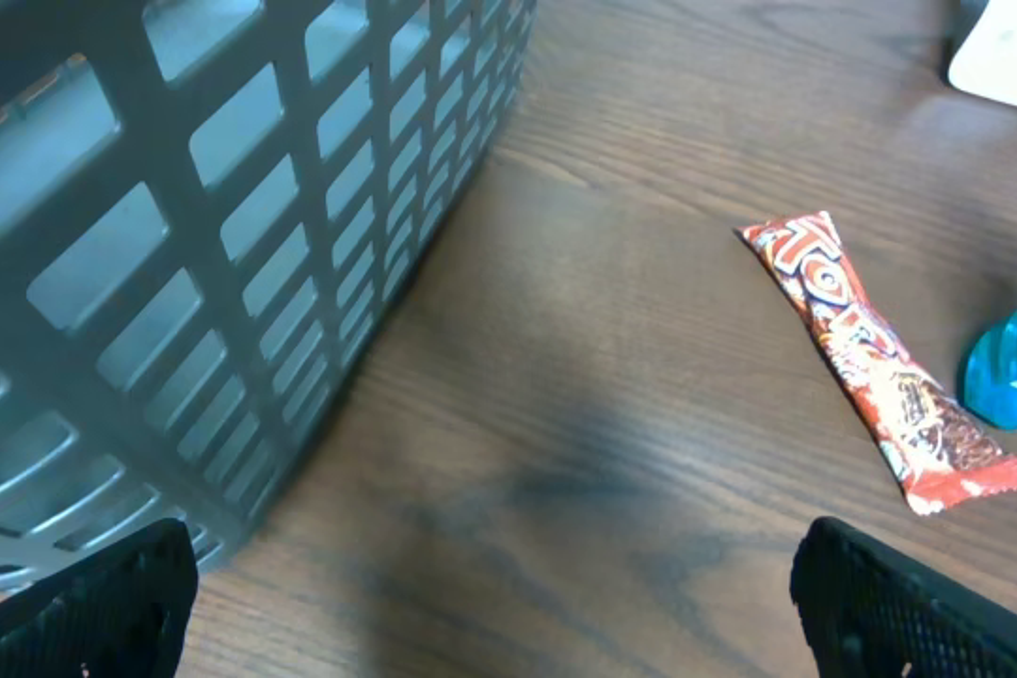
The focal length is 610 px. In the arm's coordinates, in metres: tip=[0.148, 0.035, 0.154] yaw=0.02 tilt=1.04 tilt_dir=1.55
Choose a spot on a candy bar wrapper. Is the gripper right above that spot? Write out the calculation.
Candy bar wrapper: pixel (950, 464)
Where the gripper would land: (450, 663)
Error right in the image ≈ 0.221 m
Error up in the image ≈ 0.079 m
Image right, in the arm's axes = (cos(yaw), sin(yaw)) = (cos(0.02), sin(0.02)) = (1.000, 0.020)
Image up, in the arm's axes = (-sin(yaw), cos(yaw)) = (-0.020, 1.000)
Move = error right × image right + error up × image up = 0.221 × (1.000, 0.020) + 0.079 × (-0.020, 1.000) = (0.219, 0.083) m
New position = tip + move = (0.148, 0.035) + (0.219, 0.083) = (0.367, 0.118) m
Distance to move = √(0.219² + 0.083²) = 0.234 m
Lined up (within 0.02 m)? 0.234 ≥ 0.02, so no
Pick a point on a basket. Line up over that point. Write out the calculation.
Basket: pixel (174, 168)
Where the gripper would land: (450, 663)
Error right in the image ≈ -0.060 m
Error up in the image ≈ 0.065 m
Image right, in the arm's axes = (cos(yaw), sin(yaw)) = (cos(0.02), sin(0.02)) = (1.000, 0.020)
Image up, in the arm's axes = (-sin(yaw), cos(yaw)) = (-0.020, 1.000)
Move = error right × image right + error up × image up = -0.060 × (1.000, 0.020) + 0.065 × (-0.020, 1.000) = (-0.061, 0.064) m
New position = tip + move = (0.148, 0.035) + (-0.061, 0.064) = (0.087, 0.099) m
Distance to move = √((-0.061)² + 0.064²) = 0.088 m
Lined up before moving (within 0.02 m)? 0.088 ≥ 0.02, so no
